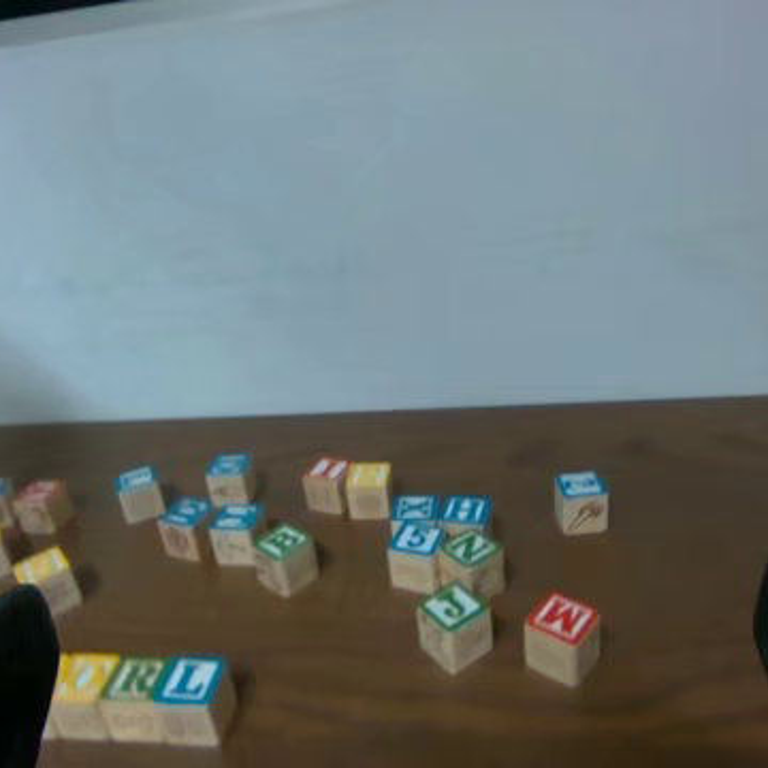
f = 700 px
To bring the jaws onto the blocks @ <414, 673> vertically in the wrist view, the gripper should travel 23 centimetres down.
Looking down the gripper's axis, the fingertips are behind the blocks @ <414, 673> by 21 centimetres.
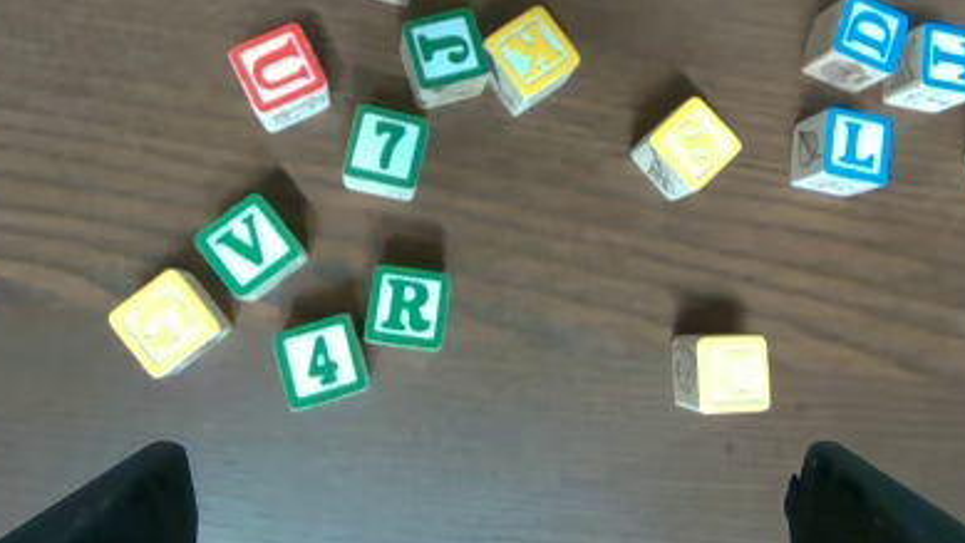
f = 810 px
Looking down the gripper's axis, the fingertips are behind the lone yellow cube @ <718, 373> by 19 centimetres.
